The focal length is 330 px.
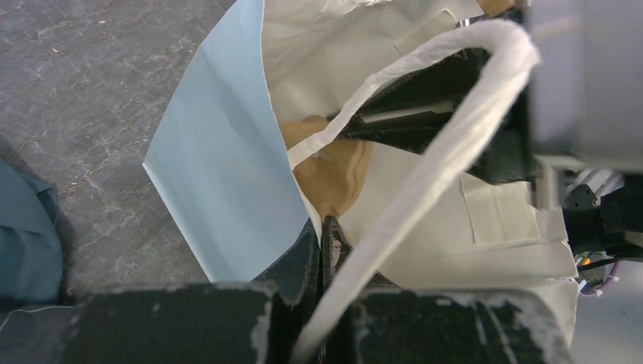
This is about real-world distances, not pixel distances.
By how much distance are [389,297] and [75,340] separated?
0.03m

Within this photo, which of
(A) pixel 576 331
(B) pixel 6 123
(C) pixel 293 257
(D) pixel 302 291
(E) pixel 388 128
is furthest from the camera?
(A) pixel 576 331

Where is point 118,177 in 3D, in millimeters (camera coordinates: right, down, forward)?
(-220, -6, 345)

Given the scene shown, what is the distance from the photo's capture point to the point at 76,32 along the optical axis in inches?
14.37

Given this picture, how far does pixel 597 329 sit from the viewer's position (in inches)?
19.21

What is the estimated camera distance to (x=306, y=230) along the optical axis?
12.2cm

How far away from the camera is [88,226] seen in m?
0.33

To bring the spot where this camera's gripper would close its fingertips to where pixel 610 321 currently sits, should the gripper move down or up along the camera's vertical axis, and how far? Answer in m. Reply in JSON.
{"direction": "down", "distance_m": 0.194}

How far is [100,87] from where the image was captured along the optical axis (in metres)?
0.36

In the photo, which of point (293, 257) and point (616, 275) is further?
point (616, 275)

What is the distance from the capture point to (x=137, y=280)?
32.8 centimetres

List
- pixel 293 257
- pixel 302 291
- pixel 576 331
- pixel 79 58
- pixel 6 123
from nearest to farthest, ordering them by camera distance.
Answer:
pixel 302 291 < pixel 293 257 < pixel 6 123 < pixel 79 58 < pixel 576 331

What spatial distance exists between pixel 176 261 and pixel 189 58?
240 mm

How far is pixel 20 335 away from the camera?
25.6 cm

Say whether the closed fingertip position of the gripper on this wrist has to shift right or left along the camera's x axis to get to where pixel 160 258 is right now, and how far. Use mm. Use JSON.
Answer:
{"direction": "left", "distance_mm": 171}

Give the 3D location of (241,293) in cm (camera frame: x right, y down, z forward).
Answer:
(-0.9, 1.1, 3.4)

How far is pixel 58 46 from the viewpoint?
35.6 cm

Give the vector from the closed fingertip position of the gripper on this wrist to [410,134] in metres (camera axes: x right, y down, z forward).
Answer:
(0.047, -0.045, 0.027)

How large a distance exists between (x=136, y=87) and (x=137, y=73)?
0.060 feet

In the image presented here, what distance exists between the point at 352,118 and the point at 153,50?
317 mm

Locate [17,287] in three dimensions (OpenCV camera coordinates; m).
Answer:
(-0.265, 0.090, 0.278)

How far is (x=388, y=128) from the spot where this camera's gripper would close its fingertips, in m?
0.07

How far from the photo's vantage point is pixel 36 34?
35.3 cm

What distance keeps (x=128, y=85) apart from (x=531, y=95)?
1.307 ft

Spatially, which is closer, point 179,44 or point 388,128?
point 388,128

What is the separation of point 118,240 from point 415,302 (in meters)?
0.37

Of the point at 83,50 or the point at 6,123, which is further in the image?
the point at 83,50
